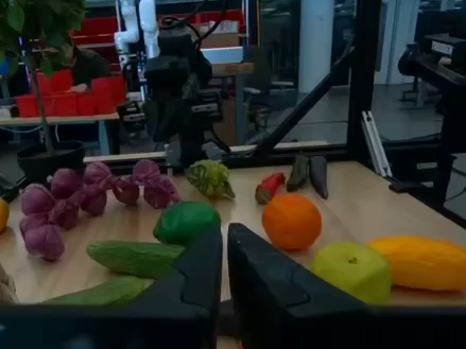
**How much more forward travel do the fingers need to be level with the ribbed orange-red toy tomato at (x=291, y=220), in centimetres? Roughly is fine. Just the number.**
28

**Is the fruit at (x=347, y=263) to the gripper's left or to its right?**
right

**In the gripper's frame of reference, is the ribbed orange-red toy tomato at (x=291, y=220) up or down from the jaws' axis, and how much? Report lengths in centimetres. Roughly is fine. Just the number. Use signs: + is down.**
13

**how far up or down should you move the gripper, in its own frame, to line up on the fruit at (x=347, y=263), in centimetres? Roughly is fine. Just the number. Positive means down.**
12

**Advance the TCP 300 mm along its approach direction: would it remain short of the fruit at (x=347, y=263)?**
No.

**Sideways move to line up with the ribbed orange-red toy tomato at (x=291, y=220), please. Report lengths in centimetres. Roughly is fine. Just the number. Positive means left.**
-10

